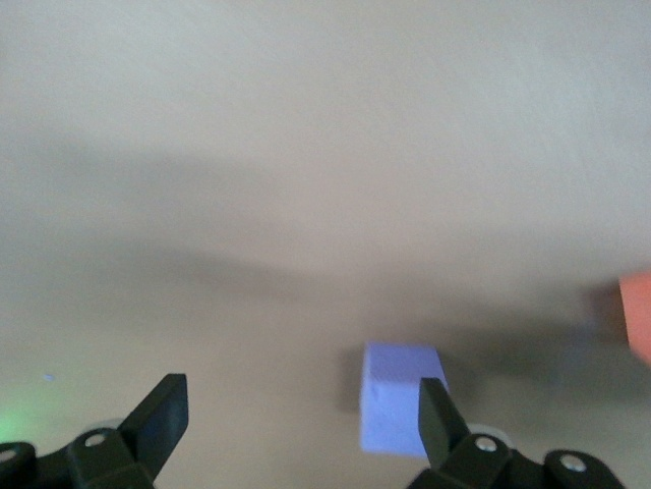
Looking through the camera, the purple block at (400, 410) is about 29 centimeters away.
The point at (265, 101) is at a depth of 29 centimeters.
The point at (287, 106) is at a depth of 29 centimeters.
The estimated depth of the point at (113, 315) from the camera is 35 centimeters.
From where the picture was taken, the point at (622, 330) is about 32 centimeters away.
Comparing how far the point at (605, 69) and the point at (133, 258) are from the camera, the farther is the point at (133, 258).
Taking depth into account, the purple block at (400, 410) and the point at (265, 101) are 25 centimeters apart.
From where the picture was taken, the point at (485, 151) is about 29 centimeters away.
